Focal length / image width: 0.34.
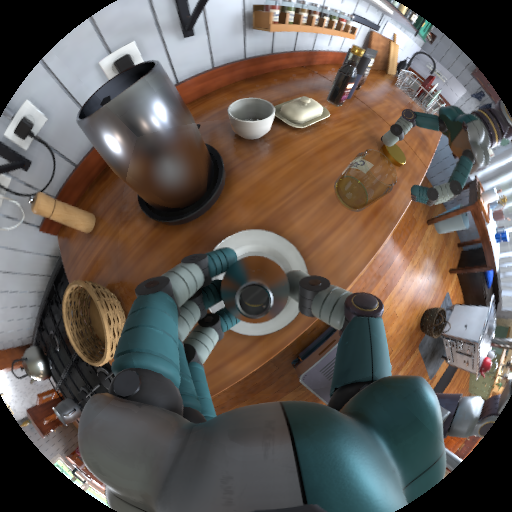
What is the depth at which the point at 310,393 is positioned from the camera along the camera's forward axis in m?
1.089

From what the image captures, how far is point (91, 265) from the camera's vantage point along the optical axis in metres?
0.278

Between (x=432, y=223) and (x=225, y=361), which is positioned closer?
(x=225, y=361)

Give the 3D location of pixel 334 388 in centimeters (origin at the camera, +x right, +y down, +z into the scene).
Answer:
(4.3, 7.2, 6.9)

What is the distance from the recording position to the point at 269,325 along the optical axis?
263 mm

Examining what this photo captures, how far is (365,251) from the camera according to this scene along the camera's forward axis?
0.955 ft

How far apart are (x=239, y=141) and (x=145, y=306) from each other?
357 millimetres

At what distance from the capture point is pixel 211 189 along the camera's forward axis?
0.284 m

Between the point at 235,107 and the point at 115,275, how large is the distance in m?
0.424

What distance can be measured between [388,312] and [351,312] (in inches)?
62.42

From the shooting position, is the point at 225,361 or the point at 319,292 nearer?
the point at 319,292

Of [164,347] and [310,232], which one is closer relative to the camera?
[164,347]

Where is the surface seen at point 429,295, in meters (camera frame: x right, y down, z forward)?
(1.869, 0.425, 1.194)

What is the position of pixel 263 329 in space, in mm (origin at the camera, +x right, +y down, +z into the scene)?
(12, 116, 262)

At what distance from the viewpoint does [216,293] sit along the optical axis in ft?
0.589

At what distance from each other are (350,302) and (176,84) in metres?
0.564

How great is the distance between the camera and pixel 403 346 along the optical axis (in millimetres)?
1133

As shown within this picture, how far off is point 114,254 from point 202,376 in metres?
0.316

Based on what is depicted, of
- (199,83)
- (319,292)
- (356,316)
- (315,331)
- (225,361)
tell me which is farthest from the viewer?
(315,331)

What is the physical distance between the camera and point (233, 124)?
0.267m

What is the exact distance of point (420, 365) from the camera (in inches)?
43.16

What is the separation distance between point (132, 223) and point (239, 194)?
0.738 feet

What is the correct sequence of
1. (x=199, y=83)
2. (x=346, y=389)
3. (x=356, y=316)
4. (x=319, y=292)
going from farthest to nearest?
(x=199, y=83) > (x=319, y=292) > (x=356, y=316) > (x=346, y=389)
